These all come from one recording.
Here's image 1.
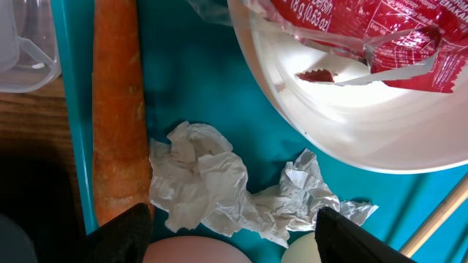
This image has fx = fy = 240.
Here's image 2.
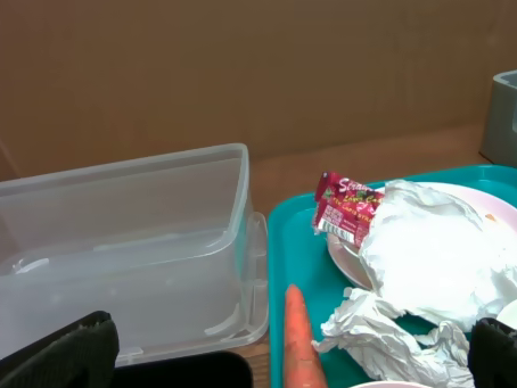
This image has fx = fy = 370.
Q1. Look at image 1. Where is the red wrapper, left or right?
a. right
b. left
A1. a

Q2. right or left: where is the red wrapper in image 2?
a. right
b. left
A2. a

